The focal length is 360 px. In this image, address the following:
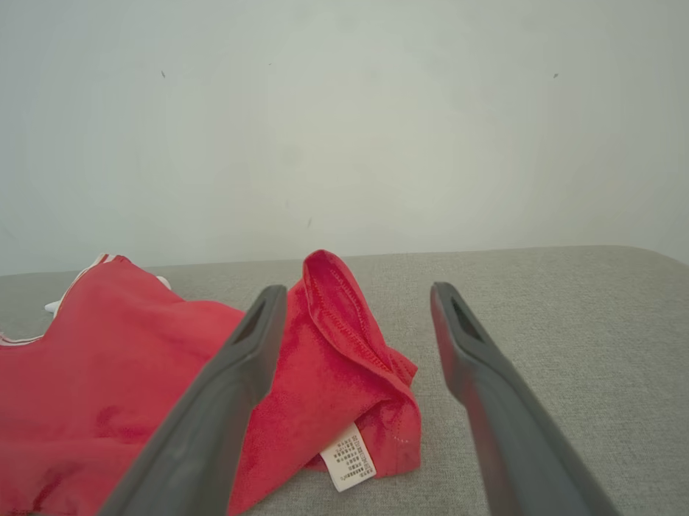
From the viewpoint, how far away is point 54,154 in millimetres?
648

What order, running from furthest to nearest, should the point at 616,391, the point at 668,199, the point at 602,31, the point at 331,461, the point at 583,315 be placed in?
the point at 668,199
the point at 602,31
the point at 583,315
the point at 616,391
the point at 331,461

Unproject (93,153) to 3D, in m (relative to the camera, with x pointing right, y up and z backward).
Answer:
(-0.414, 0.173, -0.639)

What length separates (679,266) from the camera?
0.382 metres

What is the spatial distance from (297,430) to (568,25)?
60.2cm

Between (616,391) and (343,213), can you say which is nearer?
(616,391)

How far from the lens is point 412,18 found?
50.9 centimetres

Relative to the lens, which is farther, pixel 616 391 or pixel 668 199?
pixel 668 199

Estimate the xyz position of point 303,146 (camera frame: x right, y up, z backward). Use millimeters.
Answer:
(-62, 175, -590)

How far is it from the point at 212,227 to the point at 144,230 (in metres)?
0.127

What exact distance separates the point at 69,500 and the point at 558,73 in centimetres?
67.3

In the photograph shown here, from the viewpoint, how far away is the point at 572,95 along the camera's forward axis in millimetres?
511

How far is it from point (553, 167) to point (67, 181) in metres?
0.812

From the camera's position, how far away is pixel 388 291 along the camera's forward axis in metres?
0.365

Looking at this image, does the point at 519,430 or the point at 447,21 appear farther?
the point at 447,21

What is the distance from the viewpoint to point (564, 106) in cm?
51.8

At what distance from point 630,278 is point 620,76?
0.327 metres

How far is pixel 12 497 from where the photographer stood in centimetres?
18.9

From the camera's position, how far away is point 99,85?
59.7 cm

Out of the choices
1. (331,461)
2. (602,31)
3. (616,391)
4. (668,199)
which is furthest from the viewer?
(668,199)

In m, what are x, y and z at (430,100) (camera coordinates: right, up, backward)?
(0.128, 0.232, -0.542)

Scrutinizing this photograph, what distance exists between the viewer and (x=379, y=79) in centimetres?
54.2

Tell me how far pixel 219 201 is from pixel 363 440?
1.746 feet
